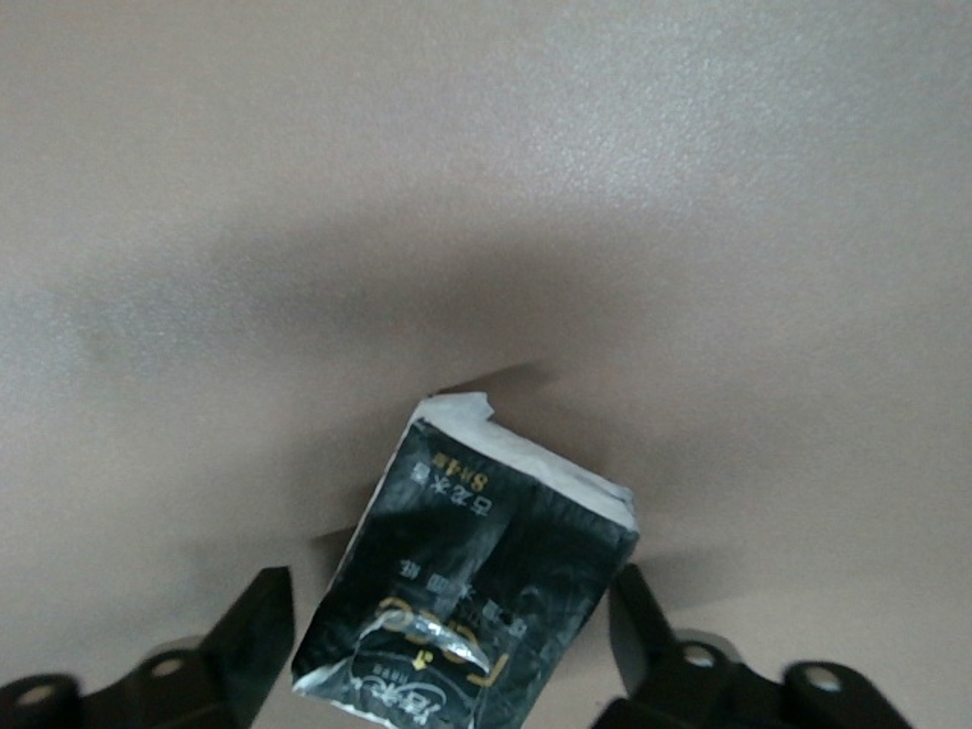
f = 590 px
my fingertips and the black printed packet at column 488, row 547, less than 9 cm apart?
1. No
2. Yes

2. Yes

